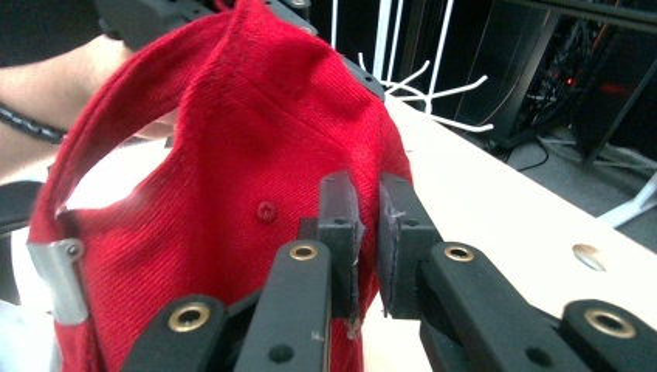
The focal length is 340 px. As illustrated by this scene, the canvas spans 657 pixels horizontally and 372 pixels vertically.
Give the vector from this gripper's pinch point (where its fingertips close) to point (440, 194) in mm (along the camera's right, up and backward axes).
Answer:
(172, -8, -427)

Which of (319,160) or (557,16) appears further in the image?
(557,16)

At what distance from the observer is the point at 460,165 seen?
1.998 feet

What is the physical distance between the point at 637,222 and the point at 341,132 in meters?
1.859

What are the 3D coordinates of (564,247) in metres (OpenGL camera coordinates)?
(0.328, -0.085, -0.462)

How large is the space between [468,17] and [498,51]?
0.686ft

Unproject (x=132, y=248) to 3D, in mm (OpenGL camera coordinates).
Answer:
(-55, -18, -94)

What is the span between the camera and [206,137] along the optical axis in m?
0.106

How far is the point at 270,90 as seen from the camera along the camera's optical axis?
11.3cm

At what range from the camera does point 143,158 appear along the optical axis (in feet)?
1.873

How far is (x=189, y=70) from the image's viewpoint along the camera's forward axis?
0.107m

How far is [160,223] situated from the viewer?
9.8 centimetres

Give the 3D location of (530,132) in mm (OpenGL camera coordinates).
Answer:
(1107, 290, -1828)

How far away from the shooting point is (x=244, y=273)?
0.105 metres

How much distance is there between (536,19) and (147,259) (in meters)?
1.774

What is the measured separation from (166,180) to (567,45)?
2135 millimetres

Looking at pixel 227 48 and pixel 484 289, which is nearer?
pixel 484 289

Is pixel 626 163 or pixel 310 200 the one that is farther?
pixel 626 163

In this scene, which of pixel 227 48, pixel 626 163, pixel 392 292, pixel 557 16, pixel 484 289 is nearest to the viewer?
pixel 484 289

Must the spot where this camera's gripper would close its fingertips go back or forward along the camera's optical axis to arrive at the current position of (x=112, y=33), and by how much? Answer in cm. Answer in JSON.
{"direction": "forward", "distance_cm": 2.6}

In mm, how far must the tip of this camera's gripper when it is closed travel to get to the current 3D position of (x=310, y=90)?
43

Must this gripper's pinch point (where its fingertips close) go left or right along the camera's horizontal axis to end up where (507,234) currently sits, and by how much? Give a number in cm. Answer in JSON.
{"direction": "right", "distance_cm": 24.6}

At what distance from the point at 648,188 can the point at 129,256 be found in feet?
6.222

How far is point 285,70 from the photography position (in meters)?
0.114

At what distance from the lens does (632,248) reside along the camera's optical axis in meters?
0.466

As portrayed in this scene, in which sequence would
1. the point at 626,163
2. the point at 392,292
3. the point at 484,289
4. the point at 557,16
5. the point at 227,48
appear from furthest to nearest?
1. the point at 626,163
2. the point at 557,16
3. the point at 227,48
4. the point at 392,292
5. the point at 484,289

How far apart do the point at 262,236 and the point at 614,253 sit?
546 millimetres
